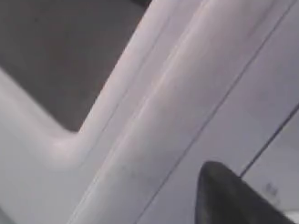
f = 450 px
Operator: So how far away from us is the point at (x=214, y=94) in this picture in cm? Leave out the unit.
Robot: 15.0
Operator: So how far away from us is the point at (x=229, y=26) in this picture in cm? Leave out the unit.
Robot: 14.1
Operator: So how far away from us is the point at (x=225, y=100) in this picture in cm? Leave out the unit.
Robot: 15.0
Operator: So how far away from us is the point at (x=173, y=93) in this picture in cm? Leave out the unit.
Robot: 15.2
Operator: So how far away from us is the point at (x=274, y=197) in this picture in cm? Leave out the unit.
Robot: 15.8
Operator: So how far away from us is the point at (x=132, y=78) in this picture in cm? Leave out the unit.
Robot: 17.0
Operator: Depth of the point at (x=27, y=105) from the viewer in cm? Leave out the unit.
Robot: 22.2
